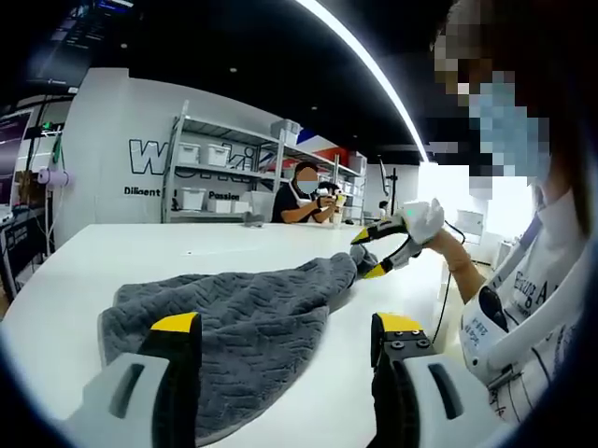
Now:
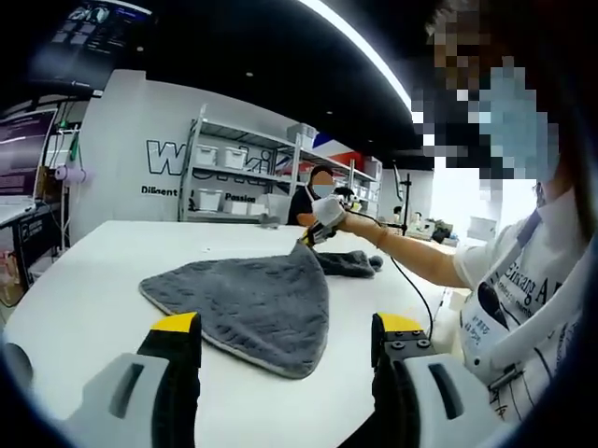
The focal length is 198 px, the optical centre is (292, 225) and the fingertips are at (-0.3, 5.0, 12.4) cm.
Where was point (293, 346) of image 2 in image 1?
[288, 347]
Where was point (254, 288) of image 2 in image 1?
[241, 292]
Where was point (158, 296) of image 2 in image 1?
[137, 305]
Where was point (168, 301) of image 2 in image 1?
[148, 309]
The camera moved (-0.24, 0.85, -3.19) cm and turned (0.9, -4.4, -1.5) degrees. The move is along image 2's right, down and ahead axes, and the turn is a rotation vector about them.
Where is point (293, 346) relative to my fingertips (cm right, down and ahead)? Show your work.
Match in image 1: (288, 347)
Lens distortion: too large to triangulate
Depth ≈ 21.1 cm
Right of the camera ≈ 0.2 cm
Down from the camera ≈ 15.0 cm
From the fingertips = (right, down, depth) - fingertips = (0.2, 15.0, 21.1) - (-0.3, 5.0, 12.4) = (0.5, 10.0, 8.7) cm
Would the fingertips close on that exact spot? no
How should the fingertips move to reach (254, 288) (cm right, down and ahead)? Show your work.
Match in image 1: (241, 292)
Lens distortion: too large to triangulate
Depth ≈ 35.7 cm
Right of the camera ≈ -7.2 cm
Down from the camera ≈ 12.0 cm
From the fingertips = (right, down, depth) - fingertips = (-7.2, 12.0, 35.7) - (-0.3, 5.0, 12.4) = (-6.9, 7.0, 23.3) cm
Would the fingertips close on that exact spot? no
